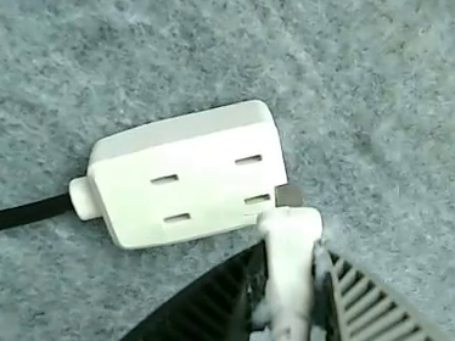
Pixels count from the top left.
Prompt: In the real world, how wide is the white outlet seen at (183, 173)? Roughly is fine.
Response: About 3 cm.

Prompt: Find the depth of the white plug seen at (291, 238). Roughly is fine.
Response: About 13 cm.

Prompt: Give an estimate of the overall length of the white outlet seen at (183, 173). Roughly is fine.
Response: About 6 cm.

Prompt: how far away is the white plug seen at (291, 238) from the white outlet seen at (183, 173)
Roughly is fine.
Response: About 3 cm.

